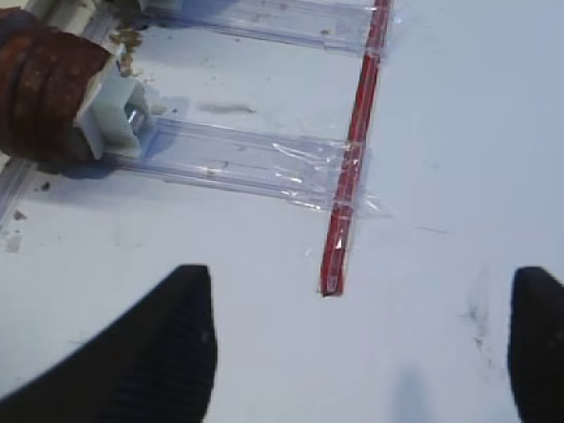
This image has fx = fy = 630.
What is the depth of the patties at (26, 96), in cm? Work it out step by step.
Actual span ~ 6.4 cm
Edges: (11, 155), (45, 24)
Span in the image = sqrt((45 - 11)**2 + (155 - 24)**2) = 135 px
Distance = focal length * actual span / span in the image = 630 * 6.4 / 135 = 29.9 cm
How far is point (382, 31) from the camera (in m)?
0.401
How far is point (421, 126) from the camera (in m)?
0.360
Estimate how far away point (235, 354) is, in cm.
28.0
